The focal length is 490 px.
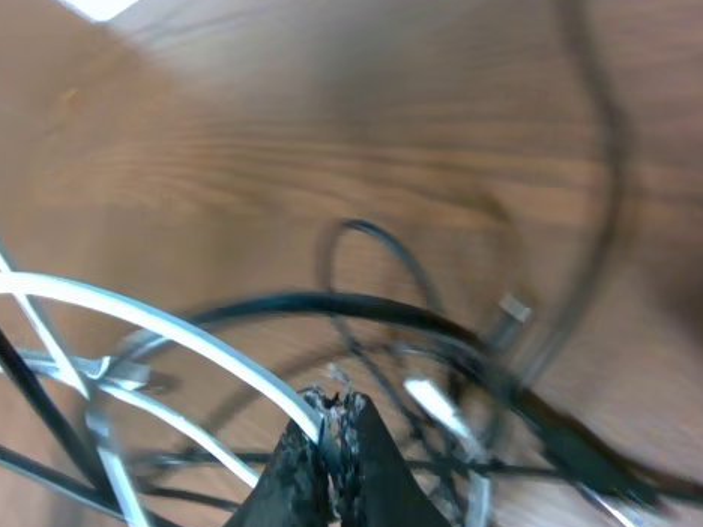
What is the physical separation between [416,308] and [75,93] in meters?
0.80

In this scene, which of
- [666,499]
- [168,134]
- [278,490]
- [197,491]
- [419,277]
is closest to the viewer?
[278,490]

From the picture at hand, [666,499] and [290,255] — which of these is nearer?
[666,499]

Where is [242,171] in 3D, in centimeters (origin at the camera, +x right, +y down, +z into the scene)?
(-8.6, -7.2, 38.0)

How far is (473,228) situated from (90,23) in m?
0.91

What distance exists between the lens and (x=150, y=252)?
439mm

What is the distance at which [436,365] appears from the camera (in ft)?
0.74

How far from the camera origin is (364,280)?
10.57 inches

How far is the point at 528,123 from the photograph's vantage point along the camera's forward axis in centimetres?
23.3

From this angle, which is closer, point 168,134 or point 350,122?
point 350,122

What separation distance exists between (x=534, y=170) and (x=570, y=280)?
0.180 ft

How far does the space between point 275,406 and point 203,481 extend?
77mm

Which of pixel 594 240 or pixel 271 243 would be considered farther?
pixel 271 243

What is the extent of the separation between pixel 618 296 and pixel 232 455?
22.6 cm

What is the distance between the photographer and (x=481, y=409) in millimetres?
206

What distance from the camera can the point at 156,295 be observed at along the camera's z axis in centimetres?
40.8

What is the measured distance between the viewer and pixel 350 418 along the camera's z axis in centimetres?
8.3

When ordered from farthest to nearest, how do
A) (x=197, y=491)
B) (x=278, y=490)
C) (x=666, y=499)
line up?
(x=197, y=491)
(x=666, y=499)
(x=278, y=490)

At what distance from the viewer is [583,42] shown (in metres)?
0.23

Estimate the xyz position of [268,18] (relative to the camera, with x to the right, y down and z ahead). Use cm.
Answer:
(-7.5, -22.0, 43.2)

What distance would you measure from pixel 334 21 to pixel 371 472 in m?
0.36

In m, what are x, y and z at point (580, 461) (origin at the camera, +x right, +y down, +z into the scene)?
(0.082, 0.071, 0.178)

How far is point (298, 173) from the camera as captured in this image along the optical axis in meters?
0.33
